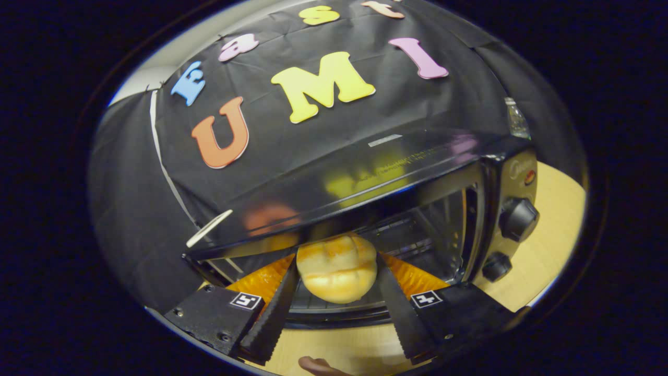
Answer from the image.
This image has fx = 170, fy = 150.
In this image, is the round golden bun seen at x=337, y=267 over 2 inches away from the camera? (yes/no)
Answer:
yes
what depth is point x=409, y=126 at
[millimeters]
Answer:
About 542 millimeters from the camera.
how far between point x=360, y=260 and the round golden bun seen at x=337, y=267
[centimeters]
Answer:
~1.8 centimeters
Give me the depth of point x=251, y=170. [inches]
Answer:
23.2 inches from the camera.
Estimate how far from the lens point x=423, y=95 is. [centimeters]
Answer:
Somewhere near 47.3 centimeters.
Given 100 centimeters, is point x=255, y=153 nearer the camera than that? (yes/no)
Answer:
yes
